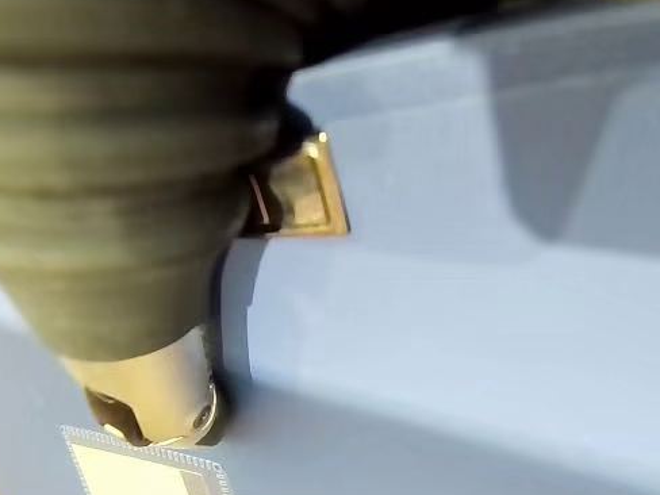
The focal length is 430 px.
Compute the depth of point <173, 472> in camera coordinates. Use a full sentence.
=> As far as I can tell, point <173, 472> is 11.7 cm from the camera.
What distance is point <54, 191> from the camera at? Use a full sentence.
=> Seen from the camera, point <54, 191> lies at a depth of 6.3 cm.
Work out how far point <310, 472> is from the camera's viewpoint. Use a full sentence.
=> From where the picture was taken, point <310, 472> is about 9.8 cm away.
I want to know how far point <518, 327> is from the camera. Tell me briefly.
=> The camera sees point <518, 327> at a depth of 7.3 cm.
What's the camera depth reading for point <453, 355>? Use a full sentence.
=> From the viewpoint of this photo, point <453, 355> is 7.8 cm away.
